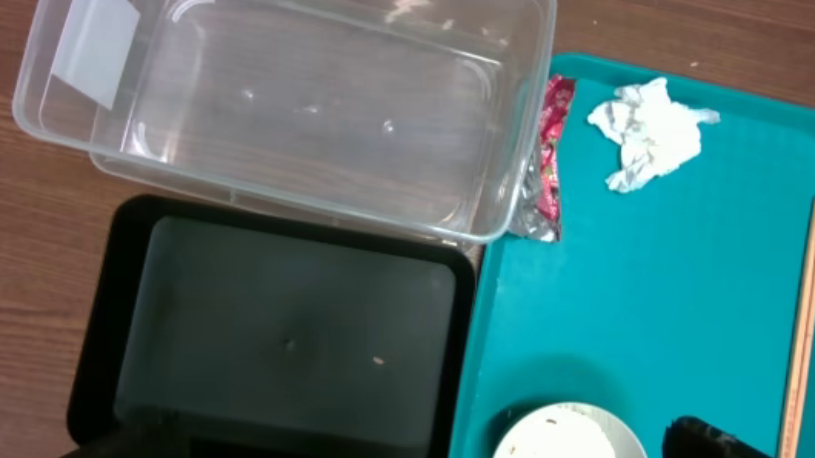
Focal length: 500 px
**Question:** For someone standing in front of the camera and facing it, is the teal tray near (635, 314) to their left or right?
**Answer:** Left.

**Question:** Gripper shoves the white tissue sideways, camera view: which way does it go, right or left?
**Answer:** Right.

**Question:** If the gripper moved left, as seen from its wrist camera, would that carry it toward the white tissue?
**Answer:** No.

